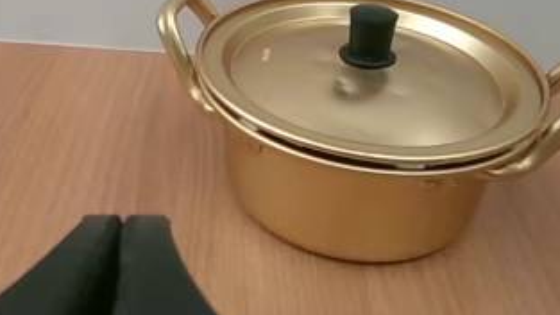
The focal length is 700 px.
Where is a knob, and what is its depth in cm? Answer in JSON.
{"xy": [373, 22], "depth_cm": 32.3}
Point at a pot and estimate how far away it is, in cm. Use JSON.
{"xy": [373, 111], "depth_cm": 30.2}
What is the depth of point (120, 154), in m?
0.393
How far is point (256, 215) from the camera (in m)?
0.336
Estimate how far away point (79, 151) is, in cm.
39.6
